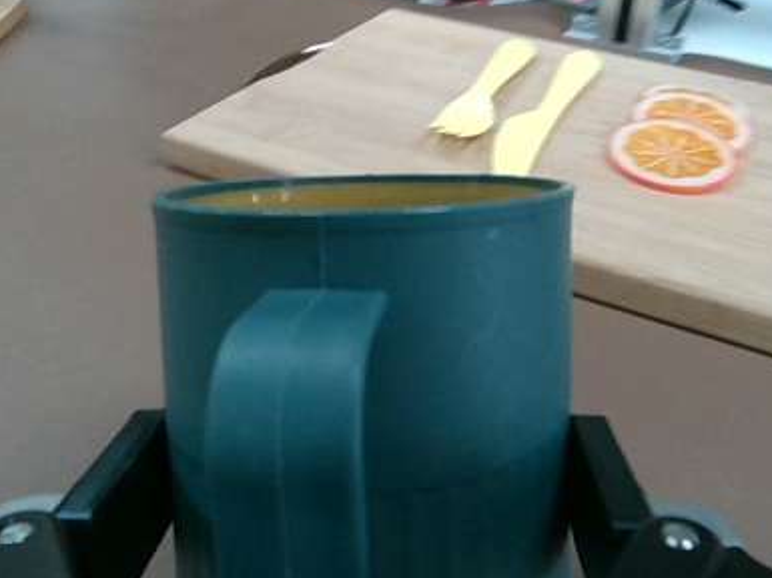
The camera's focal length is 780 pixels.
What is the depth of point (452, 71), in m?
0.46
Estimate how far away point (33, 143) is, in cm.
38.3
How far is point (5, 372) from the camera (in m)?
0.25
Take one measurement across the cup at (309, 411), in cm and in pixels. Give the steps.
Physical size ≈ 6.7 cm
Edges: (165, 411), (568, 411)
Size in the image = 568 − 165 = 403 px
